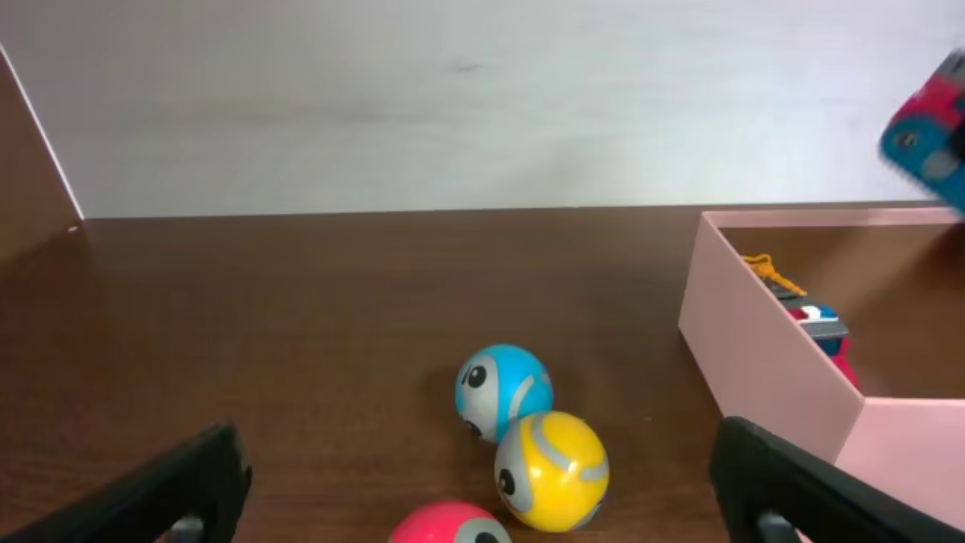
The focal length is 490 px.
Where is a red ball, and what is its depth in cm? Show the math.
Pixel: (447, 521)
Edge pixels: (401, 521), (498, 521)
Apparent span = 498 − 401 = 97 px
Real span ≈ 4.1 cm
Depth = focal length × real span ÷ apparent span = 490 × 4.1 ÷ 97 = 20.7 cm
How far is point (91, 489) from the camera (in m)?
0.286
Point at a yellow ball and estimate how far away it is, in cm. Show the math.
Pixel: (551, 454)
Edge pixels: (495, 472), (608, 472)
Apparent span = 608 − 495 = 113 px
Real span ≈ 5.6 cm
Depth = focal length × real span ÷ apparent span = 490 × 5.6 ÷ 113 = 24.3 cm
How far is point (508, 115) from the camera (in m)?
0.572
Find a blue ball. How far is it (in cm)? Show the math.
Pixel: (504, 389)
Edge pixels: (460, 414), (540, 364)
Apparent span = √((540 − 460)² + (414 − 364)²) = 94 px
Real span ≈ 5.5 cm
Depth = focal length × real span ÷ apparent span = 490 × 5.5 ÷ 94 = 28.7 cm
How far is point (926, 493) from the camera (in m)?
0.218
